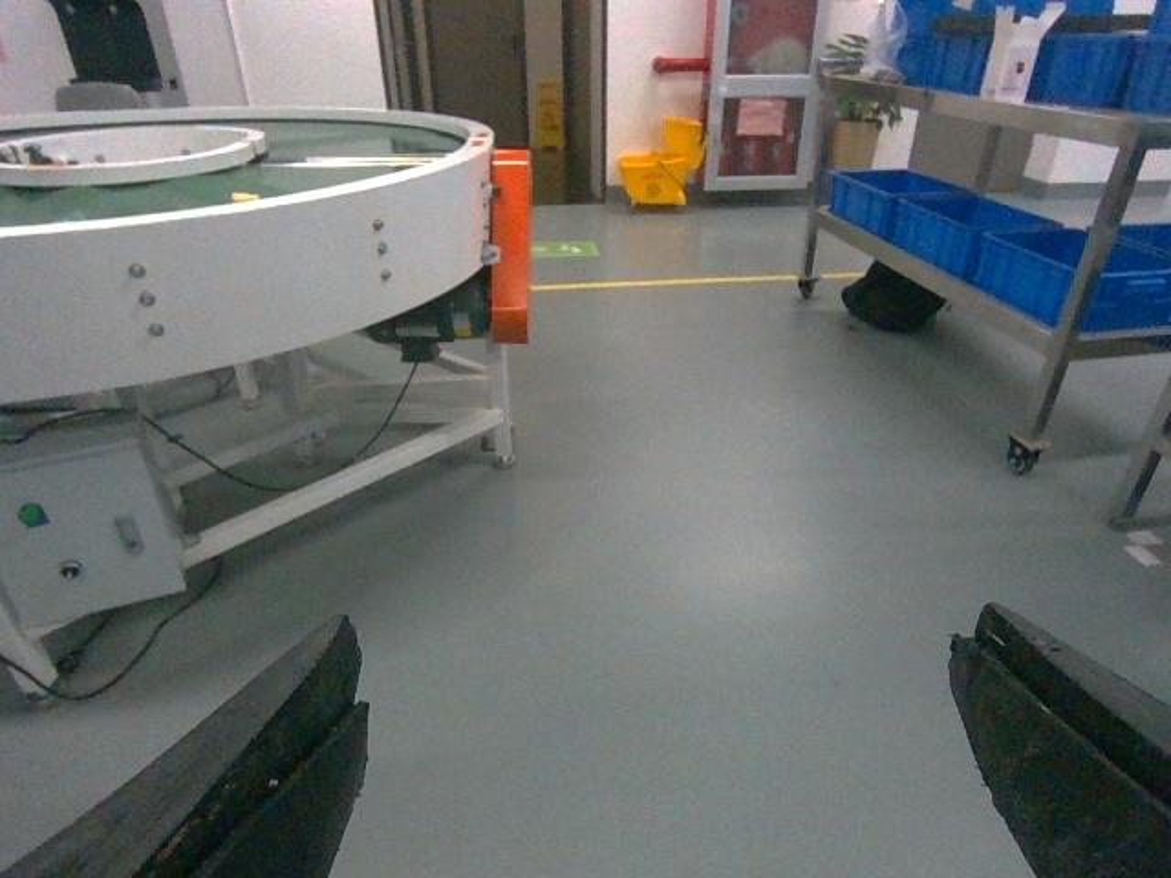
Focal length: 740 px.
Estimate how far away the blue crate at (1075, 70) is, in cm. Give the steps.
Real span ≈ 24.4 cm
Edges: (1034, 70), (1128, 70)
Span in the image = 1128 - 1034 = 94 px
Distance = focal length × real span / span in the image = 740 × 24.4 / 94 = 192.1 cm
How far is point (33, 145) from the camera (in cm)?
178.6
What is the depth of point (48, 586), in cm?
124.6
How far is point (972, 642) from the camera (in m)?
0.118
